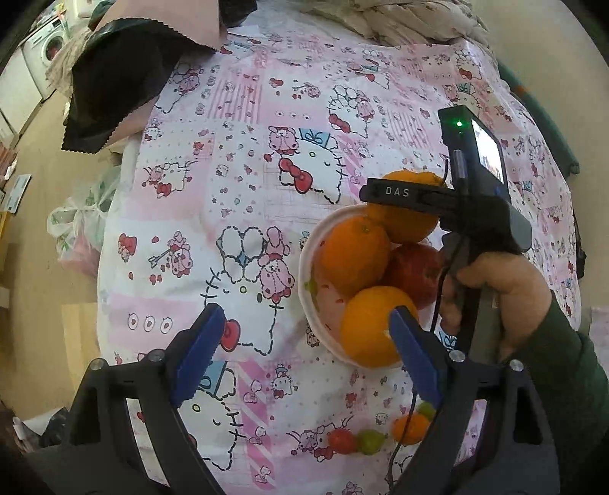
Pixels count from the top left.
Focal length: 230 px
### What's the camera's distance to the surface at <188, 367> (mm)?
About 69mm

### Report the depth value at the surface at <365, 388>. Give it in mm.
About 227mm

### Of the surface at <242, 188> and the surface at <187, 342>, which is a longer way from the camera?
The surface at <242, 188>

